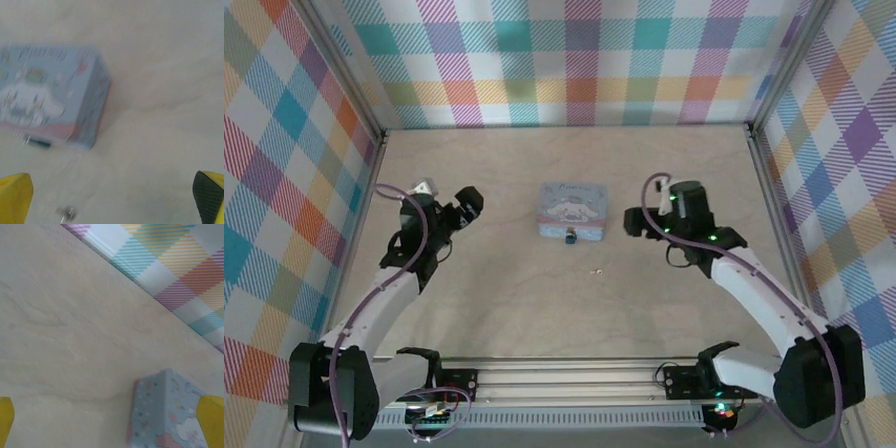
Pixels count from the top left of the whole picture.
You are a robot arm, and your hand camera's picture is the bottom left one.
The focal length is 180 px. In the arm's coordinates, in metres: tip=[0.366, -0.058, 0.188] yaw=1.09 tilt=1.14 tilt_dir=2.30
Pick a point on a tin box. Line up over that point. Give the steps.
Tin box: pixel (166, 410)
Going straight down, the gripper lands at: (13, 430)
Gap right in the image ≈ 0.178 m
Gap up in the image ≈ 0.029 m
Image right, in the arm's axes = (cos(yaw), sin(yaw)) = (cos(1.09), sin(1.09)) = (0.462, 0.887)
Image up, in the arm's axes = (-sin(yaw), cos(yaw)) = (-0.887, 0.462)
Move = gap right * image right + gap up * image up = 0.178 * (0.462, 0.887) + 0.029 * (-0.887, 0.462) = (0.057, 0.171) m
Goal = tip + move = (0.366, -0.058) + (0.057, 0.171) = (0.423, 0.113) m
Distance to move = sqrt(0.057^2 + 0.171^2) = 0.180 m
Lined up to begin with (within 0.02 m)? 0.180 >= 0.02, so no
